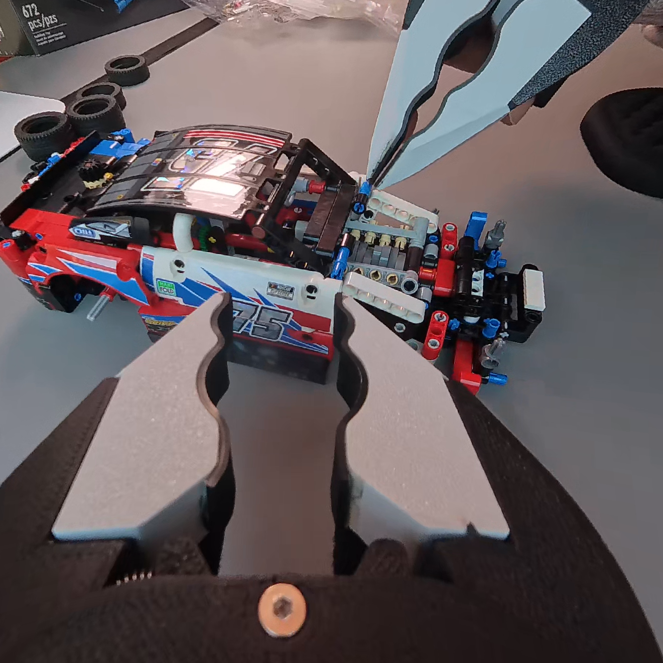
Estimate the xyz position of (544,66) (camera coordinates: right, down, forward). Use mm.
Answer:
(87, -111, 182)

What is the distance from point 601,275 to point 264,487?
0.221 metres

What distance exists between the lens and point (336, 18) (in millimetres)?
501

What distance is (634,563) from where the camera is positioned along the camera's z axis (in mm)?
160

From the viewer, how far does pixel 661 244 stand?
0.266m

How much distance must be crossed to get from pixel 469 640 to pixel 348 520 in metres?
0.030

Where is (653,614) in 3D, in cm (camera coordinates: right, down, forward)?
(10.8, 9.7, 15.0)

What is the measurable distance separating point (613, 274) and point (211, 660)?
27.6 centimetres

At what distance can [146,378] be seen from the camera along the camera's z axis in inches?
3.49

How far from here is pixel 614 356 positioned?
215 mm

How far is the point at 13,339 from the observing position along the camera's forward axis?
20.4 centimetres

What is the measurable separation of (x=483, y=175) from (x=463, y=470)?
28.2cm

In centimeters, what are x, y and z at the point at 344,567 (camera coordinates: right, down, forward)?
(0.3, 8.9, 15.1)

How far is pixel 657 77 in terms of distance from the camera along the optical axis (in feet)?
1.306

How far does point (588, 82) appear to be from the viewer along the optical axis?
0.396m

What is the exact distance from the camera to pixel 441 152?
201 millimetres
